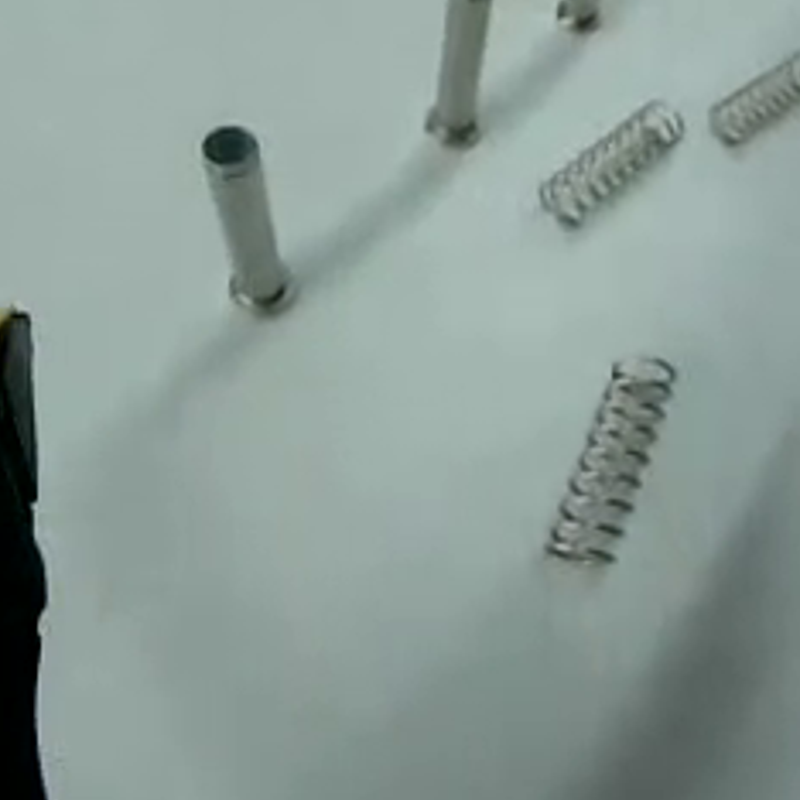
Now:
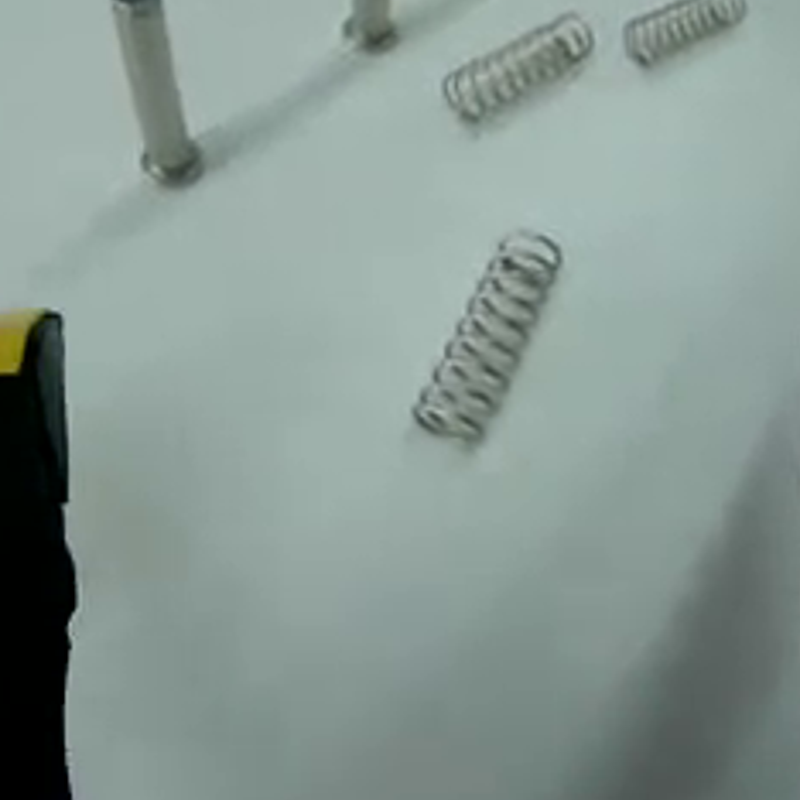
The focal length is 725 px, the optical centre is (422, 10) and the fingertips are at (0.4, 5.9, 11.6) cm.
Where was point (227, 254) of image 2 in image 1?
[332, 387]
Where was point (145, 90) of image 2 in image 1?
[239, 237]
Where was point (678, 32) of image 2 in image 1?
[763, 109]
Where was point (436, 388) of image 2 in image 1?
[567, 524]
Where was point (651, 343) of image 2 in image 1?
[758, 451]
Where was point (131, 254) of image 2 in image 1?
[233, 391]
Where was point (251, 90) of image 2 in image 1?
[335, 198]
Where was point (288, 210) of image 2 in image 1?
[392, 338]
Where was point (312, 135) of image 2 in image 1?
[405, 248]
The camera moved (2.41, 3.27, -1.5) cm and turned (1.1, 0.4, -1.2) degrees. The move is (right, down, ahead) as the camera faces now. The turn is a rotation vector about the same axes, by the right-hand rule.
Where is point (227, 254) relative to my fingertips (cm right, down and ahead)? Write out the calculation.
Same point in image 1: (332, 387)
Lens distortion: too large to triangulate
Estimated depth ≈ 16.7 cm
Right of the camera ≈ -4.8 cm
Down from the camera ≈ 6.0 cm
From the fingertips = (right, down, depth) − fingertips = (-4.8, 6.0, 16.7) − (0.4, 5.9, 11.6) = (-5.2, 0.1, 5.1) cm
Between the fingers? no
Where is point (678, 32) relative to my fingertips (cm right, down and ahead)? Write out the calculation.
Same point in image 1: (763, 109)
Lens distortion: too large to triangulate
Estimated depth ≈ 24.0 cm
Right of the camera ≈ 8.9 cm
Down from the camera ≈ 0.8 cm
From the fingertips = (right, down, depth) − fingertips = (8.9, 0.8, 24.0) − (0.4, 5.9, 11.6) = (8.5, -5.1, 12.4) cm
Between the fingers? no
